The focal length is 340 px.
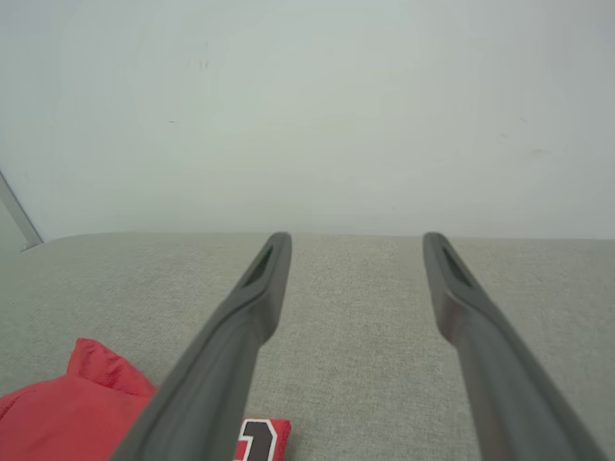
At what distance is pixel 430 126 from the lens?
512mm

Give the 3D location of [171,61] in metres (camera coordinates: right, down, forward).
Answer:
(-0.242, -0.304, 0.621)

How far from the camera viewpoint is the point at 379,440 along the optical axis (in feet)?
0.71

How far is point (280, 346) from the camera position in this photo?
0.30 m

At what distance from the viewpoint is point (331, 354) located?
0.938ft

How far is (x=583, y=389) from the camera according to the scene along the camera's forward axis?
211mm

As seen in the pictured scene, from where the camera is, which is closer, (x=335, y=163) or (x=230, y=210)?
(x=335, y=163)

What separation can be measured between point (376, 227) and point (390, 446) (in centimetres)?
45.7

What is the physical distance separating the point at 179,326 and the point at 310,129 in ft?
1.25

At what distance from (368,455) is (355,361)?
7.3cm

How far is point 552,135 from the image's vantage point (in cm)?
45.4

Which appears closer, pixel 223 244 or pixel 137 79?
pixel 223 244

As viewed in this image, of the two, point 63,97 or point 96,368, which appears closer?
point 96,368

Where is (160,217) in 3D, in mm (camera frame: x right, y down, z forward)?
(-341, -31, 828)

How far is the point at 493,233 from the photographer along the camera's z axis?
559 millimetres

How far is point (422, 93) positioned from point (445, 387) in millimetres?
425

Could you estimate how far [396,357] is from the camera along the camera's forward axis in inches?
10.53

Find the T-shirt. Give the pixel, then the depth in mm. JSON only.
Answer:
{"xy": [55, 417], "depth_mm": 248}
